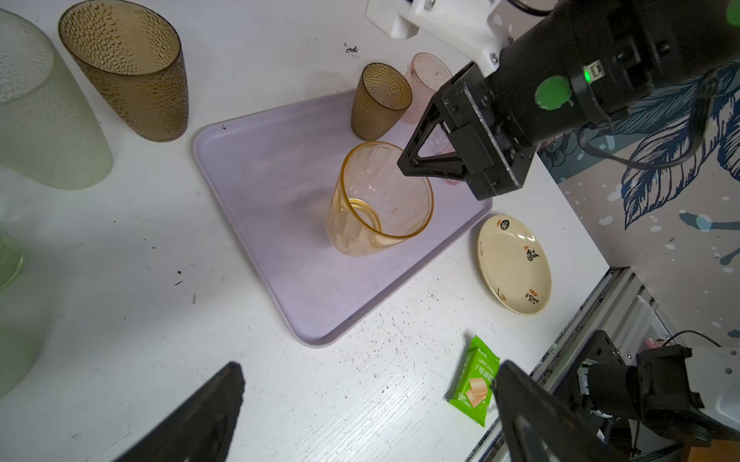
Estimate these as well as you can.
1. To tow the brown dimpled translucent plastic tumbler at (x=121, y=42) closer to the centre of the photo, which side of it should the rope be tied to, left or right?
right
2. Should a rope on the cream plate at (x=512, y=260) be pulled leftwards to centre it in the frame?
yes
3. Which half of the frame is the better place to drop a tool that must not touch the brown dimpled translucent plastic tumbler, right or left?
right
